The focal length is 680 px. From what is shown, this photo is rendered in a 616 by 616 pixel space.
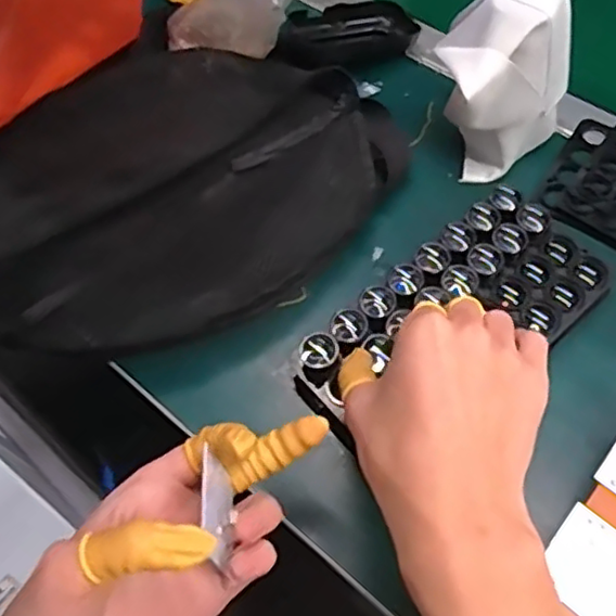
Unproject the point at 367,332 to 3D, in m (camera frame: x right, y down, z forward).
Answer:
(0.035, 0.014, 0.400)

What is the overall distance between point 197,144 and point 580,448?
31.9cm

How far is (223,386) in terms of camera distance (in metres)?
0.439

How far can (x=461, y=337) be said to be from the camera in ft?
1.019

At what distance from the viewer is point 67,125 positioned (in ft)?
1.527

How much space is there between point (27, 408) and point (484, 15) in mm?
584

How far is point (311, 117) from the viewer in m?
0.480

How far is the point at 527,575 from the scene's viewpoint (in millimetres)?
266

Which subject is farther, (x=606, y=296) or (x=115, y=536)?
(x=606, y=296)

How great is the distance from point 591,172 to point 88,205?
1.148 ft

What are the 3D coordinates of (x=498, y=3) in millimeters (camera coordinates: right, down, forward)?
(122, -194, 413)

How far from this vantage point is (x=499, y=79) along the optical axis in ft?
1.375

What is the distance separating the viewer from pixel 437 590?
0.866 ft

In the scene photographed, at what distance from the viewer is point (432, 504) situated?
27.6 cm

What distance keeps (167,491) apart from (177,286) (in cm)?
15.7

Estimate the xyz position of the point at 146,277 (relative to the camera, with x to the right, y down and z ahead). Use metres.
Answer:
(-0.105, -0.021, 0.451)

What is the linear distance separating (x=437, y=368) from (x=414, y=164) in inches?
9.15

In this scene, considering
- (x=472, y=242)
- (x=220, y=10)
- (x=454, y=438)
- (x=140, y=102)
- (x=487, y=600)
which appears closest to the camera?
(x=487, y=600)

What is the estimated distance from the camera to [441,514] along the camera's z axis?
0.897 feet

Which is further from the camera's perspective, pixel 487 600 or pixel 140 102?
pixel 140 102

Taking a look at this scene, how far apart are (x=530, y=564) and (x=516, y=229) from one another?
0.224m

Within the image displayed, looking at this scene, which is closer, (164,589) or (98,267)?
(164,589)

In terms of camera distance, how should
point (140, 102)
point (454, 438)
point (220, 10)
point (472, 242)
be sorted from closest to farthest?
point (454, 438) → point (472, 242) → point (140, 102) → point (220, 10)
